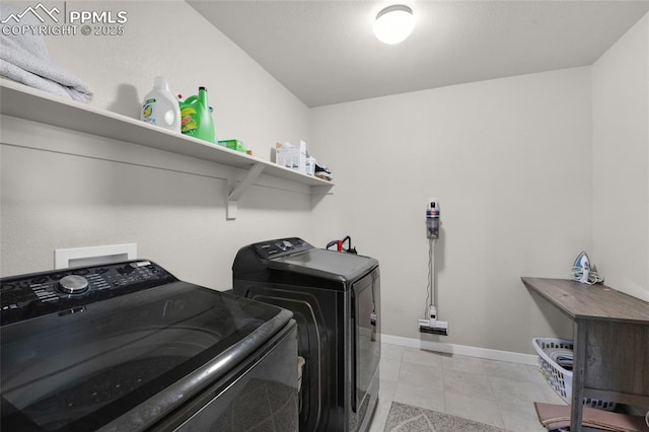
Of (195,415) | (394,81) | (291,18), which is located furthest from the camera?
(394,81)

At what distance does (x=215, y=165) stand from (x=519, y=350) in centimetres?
296

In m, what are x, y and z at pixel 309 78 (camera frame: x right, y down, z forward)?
(-0.13, -1.24, 2.50)

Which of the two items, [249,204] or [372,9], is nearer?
[372,9]

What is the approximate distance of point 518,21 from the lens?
5.77 ft

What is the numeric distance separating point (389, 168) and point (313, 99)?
3.62 ft

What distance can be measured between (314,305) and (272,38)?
1.78 metres

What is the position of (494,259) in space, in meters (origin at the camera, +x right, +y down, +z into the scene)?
(1.55, 0.39, 2.53)

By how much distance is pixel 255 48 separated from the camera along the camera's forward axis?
6.64ft

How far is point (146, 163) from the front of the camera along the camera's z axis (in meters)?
1.32

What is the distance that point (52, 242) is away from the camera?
102 cm

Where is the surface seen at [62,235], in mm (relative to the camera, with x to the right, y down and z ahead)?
(-990, 75, 1047)

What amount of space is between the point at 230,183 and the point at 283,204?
740mm

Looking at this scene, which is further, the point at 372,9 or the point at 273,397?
the point at 372,9

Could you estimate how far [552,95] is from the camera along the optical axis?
2.37 metres

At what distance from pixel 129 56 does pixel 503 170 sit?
2.82 m

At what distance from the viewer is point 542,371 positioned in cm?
218

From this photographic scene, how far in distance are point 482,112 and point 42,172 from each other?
9.95 ft

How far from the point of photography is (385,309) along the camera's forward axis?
2.87 meters

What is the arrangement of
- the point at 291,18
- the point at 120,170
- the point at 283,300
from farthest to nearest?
the point at 291,18
the point at 283,300
the point at 120,170

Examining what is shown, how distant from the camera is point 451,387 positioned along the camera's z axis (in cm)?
214

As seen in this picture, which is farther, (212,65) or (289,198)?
(289,198)

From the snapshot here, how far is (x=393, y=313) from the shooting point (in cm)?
284
